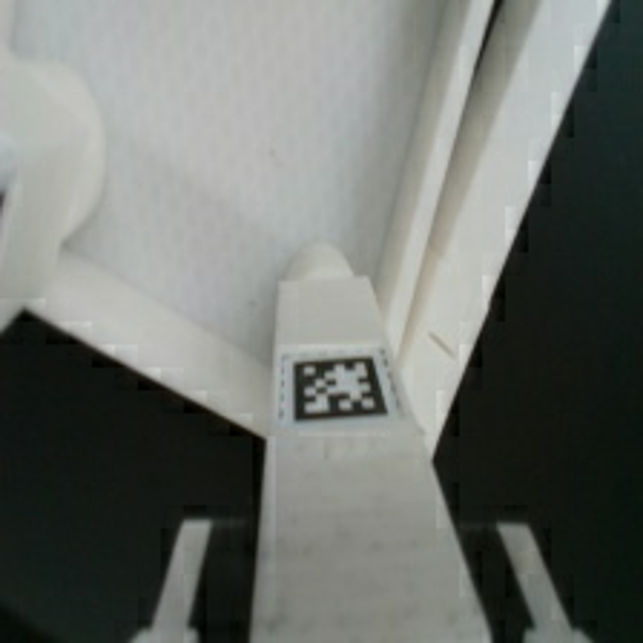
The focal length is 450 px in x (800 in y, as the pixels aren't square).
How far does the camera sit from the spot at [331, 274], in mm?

168 millimeters

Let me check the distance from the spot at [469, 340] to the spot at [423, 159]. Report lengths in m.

0.041 meters

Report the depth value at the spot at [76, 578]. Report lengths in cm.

20.0 centimeters

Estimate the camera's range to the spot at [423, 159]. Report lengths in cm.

16.0 centimeters

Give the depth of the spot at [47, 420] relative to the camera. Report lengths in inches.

7.3 inches

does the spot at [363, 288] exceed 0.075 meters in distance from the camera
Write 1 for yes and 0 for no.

1

